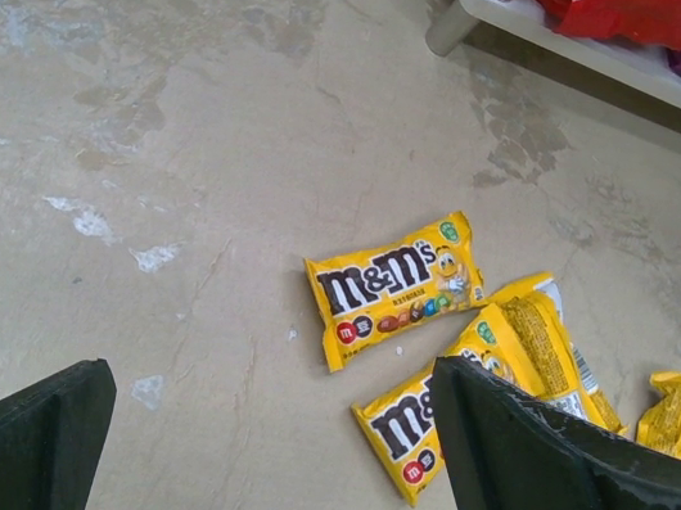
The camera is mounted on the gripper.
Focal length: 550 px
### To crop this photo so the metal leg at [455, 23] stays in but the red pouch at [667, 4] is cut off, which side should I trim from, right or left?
Right.

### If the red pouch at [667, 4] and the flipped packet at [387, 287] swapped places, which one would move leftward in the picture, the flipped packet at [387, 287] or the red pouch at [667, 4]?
The red pouch.

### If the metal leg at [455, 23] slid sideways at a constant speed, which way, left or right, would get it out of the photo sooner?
Right.

